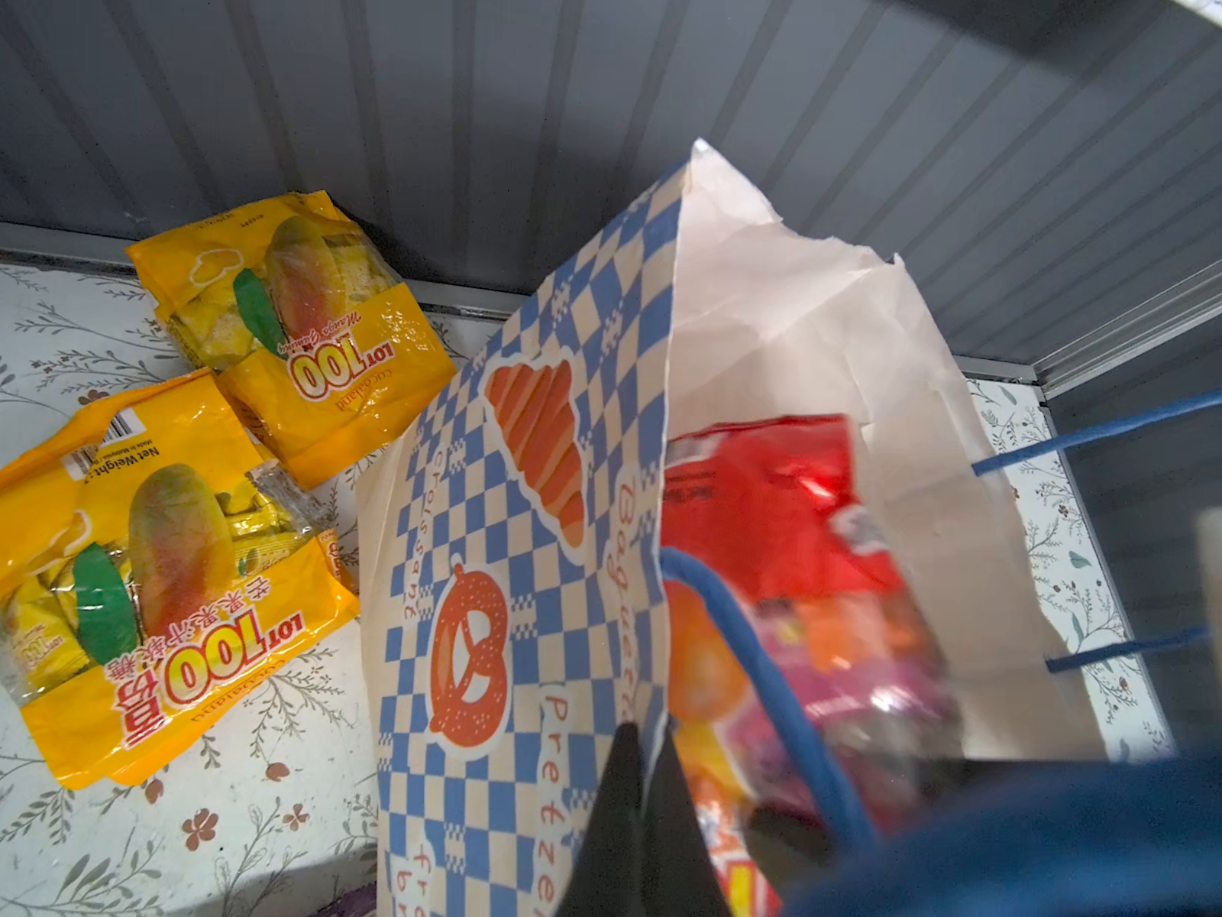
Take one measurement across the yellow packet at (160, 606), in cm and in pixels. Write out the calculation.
Actual size ~ 16.2 cm
Opposite edges: (42, 446), (232, 704)
Size in the image = sqrt((232 - 42)**2 + (704 - 446)**2) = 320 px
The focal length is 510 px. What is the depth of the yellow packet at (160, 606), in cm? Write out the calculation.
Depth = focal length * actual size / size in the image = 510 * 16.2 / 320 = 25.8 cm
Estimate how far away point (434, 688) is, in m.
0.174
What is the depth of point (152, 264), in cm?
32.0
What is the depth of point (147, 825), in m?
0.275
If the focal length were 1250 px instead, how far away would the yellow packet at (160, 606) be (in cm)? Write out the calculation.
Depth = focal length * actual size / size in the image = 1250 * 16.2 / 320 = 63.3 cm
